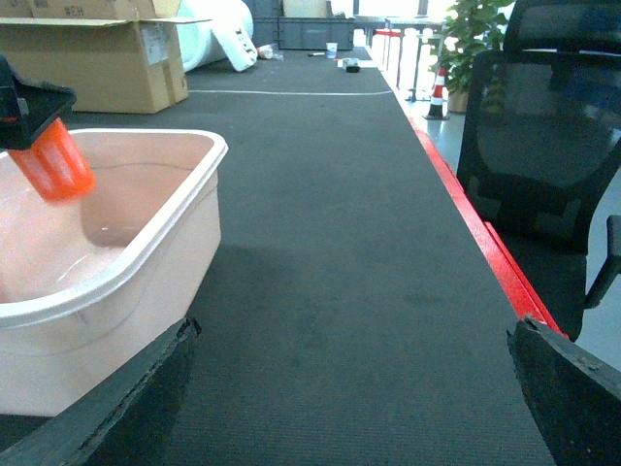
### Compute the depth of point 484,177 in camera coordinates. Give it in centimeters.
around 128.5 centimeters

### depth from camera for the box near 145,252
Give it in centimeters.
around 26.3 centimeters

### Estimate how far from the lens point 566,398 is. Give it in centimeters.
around 8.0 centimeters

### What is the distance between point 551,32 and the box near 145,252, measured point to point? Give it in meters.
around 1.257 meters

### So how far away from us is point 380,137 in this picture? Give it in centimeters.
around 97.4 centimeters

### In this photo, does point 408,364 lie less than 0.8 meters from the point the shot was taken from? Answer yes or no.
yes

